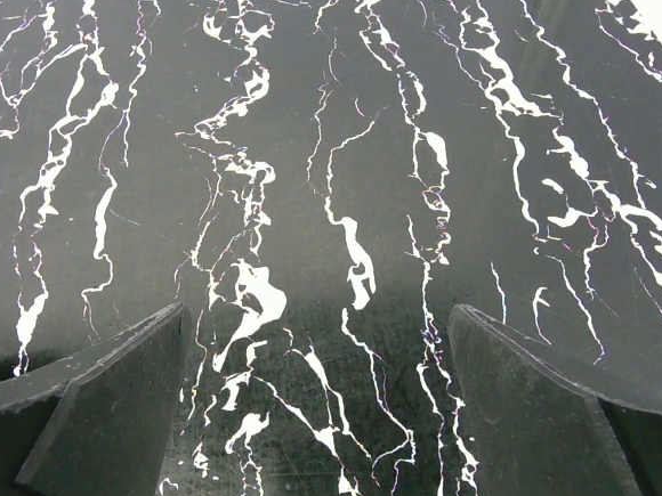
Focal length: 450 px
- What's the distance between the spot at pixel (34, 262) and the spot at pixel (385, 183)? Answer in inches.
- The direct distance between the spot at pixel (34, 262) and the spot at pixel (385, 183) works out to 8.0 in.
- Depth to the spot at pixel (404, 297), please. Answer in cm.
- Measured from the camera, the spot at pixel (404, 297) is 21.7 cm away.
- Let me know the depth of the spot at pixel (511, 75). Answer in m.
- The range from the camera to the spot at pixel (511, 75) is 0.275 m.
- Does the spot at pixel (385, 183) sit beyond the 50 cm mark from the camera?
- no
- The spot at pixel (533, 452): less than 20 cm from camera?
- yes
